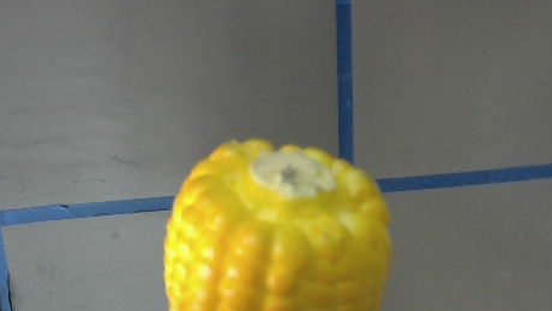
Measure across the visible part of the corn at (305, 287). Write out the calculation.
Actual size ≈ 4.6 cm
Endpoints: (166, 287), (382, 287)
Apparent size = 382 - 166 = 216 px
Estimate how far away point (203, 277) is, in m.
0.11
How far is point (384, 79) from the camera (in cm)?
35.1
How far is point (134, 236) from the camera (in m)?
0.38
